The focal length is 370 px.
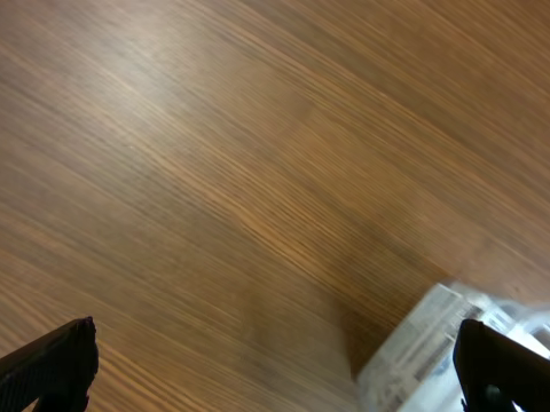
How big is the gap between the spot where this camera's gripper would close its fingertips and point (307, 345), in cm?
18.8

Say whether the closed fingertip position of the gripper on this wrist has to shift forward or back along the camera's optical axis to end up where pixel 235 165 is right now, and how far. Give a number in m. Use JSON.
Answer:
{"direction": "forward", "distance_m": 0.162}

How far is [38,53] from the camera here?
9.53 inches

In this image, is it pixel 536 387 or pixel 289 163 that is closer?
pixel 536 387

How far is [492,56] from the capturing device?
0.27 m

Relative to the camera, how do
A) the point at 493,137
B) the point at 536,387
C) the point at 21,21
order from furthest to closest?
the point at 493,137 > the point at 21,21 > the point at 536,387

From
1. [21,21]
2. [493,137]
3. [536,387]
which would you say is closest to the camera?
[536,387]

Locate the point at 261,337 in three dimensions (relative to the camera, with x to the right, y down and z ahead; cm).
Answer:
(-0.9, 9.4, 26.6)

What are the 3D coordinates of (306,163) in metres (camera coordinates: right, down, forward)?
(0.022, -0.030, 0.260)

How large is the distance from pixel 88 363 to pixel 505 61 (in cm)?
31.2

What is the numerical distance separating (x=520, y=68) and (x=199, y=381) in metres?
0.33

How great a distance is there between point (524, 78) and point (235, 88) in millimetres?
210

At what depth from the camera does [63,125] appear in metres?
0.25

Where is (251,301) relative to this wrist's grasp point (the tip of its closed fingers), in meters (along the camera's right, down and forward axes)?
(-0.017, 0.034, 0.169)

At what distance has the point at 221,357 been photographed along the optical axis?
0.27 meters

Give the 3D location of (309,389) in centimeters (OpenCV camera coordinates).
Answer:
(2.6, 13.5, 27.2)

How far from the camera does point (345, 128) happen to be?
261mm

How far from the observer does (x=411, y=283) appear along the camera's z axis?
27.2 cm

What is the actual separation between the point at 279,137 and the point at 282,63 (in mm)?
51

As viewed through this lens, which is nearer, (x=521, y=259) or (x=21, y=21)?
(x=21, y=21)

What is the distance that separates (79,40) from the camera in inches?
9.59

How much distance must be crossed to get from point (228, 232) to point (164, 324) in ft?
0.26

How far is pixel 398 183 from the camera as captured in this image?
266 millimetres

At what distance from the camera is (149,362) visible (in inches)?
10.30

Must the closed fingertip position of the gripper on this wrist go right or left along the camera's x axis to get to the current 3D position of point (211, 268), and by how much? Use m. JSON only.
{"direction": "left", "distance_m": 0.044}

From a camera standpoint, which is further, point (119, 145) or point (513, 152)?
point (513, 152)

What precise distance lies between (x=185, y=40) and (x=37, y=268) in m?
0.18
